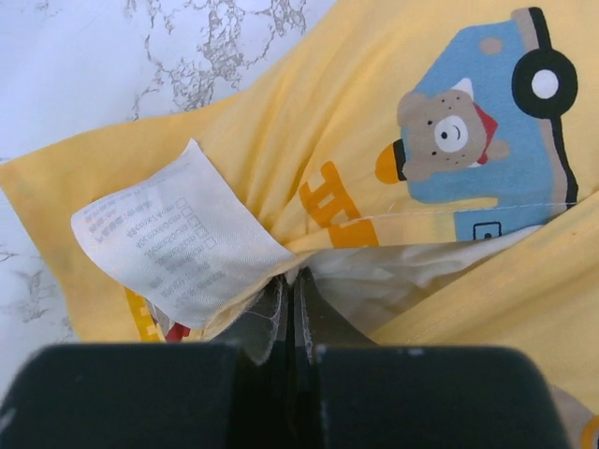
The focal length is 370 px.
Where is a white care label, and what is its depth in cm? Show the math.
Location: (173, 236)
Endpoints: (131, 187), (228, 300)
Apparent span = √((228 − 131)² + (300 − 187)²) = 149 px
True span ≈ 4.8 cm
Depth = focal length × true span ÷ apparent span = 370 × 4.8 ÷ 149 = 11.9 cm
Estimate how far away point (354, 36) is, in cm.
11.4
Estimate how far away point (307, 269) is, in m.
0.128
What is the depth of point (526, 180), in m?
0.104
